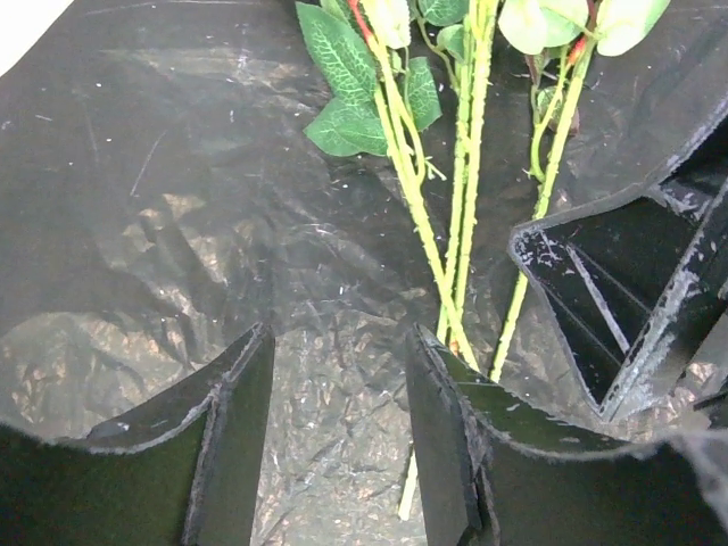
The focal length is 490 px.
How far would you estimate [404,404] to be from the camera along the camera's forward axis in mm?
264

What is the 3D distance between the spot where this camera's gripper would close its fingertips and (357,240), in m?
0.119

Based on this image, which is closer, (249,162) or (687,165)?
(687,165)

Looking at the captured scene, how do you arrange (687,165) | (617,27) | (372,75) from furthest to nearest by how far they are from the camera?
(617,27)
(372,75)
(687,165)

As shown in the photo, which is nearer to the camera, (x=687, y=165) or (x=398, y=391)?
(x=687, y=165)

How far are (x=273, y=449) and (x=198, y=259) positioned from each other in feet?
0.352

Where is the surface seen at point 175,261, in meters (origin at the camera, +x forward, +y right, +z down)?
(0.251, -0.098, -0.006)

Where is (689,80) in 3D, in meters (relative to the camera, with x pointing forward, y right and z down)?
(0.283, 0.182, -0.108)

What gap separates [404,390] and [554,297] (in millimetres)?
116

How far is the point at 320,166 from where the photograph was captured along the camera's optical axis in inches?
10.28

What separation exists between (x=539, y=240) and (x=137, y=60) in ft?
0.726

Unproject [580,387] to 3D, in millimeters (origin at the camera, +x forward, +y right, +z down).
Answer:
(148, 64, 34)

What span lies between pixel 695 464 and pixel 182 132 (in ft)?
0.869

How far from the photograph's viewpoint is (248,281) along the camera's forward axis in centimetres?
25.5

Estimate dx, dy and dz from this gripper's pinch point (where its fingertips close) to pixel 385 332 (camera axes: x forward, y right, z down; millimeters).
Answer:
(114, 19, 12)

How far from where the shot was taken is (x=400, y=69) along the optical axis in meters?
0.235

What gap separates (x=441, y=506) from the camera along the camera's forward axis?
0.317 ft

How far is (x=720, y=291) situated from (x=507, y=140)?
0.186m

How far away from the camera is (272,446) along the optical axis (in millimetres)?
256

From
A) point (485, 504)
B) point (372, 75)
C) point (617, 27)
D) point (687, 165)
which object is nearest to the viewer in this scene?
point (485, 504)

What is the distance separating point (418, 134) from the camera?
0.266 metres

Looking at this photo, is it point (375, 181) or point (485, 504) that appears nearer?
point (485, 504)

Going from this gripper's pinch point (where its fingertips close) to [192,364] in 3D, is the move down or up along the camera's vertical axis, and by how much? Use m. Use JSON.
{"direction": "down", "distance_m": 0.028}

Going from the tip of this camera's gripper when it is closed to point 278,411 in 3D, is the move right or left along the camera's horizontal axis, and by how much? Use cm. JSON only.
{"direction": "left", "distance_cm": 3.7}

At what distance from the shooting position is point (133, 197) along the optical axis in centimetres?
25.0

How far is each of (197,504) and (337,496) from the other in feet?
0.688

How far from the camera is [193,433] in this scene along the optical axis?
71 mm
